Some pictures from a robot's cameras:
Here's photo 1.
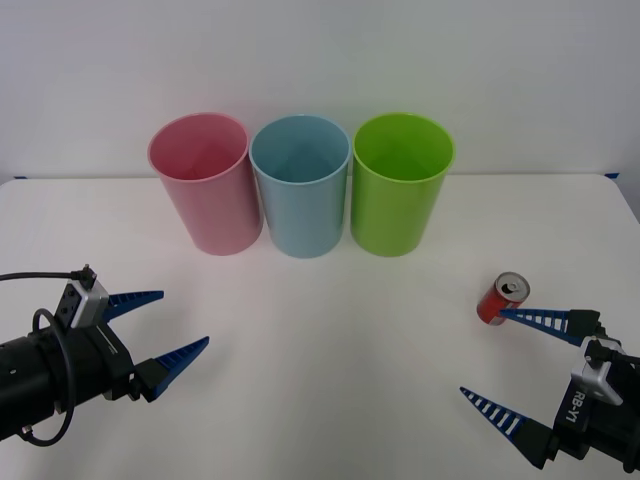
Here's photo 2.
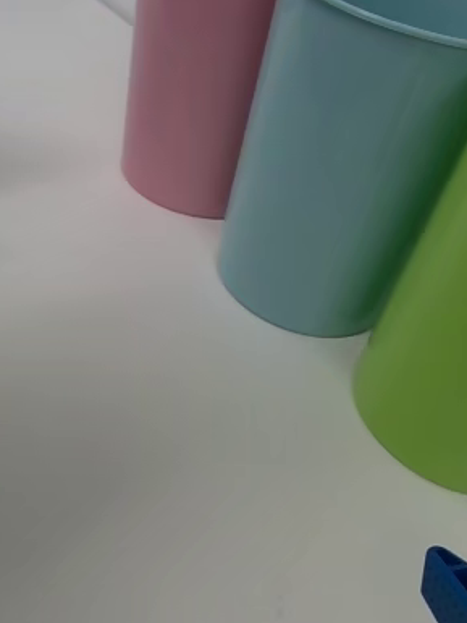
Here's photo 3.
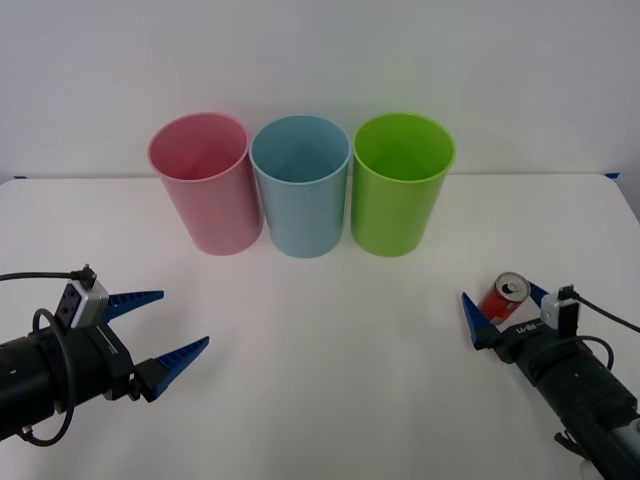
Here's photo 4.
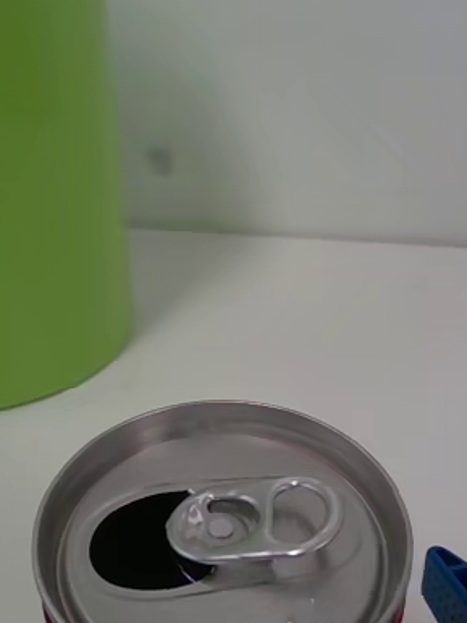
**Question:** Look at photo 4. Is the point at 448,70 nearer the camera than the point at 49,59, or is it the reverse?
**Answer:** The point at 49,59.

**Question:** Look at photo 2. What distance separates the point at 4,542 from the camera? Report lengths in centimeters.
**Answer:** 31.3cm.

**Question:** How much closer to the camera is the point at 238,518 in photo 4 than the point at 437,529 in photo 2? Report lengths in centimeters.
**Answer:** 29.7cm.

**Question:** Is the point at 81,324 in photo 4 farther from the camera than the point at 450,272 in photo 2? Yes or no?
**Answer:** No.

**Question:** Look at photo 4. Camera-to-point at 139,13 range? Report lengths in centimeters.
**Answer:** 39.2cm.

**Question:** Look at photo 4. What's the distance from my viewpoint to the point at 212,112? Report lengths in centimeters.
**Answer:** 41.0cm.

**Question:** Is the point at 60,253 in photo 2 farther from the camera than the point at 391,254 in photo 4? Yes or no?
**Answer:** Yes.

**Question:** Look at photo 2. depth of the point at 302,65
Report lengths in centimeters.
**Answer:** 39.4cm.

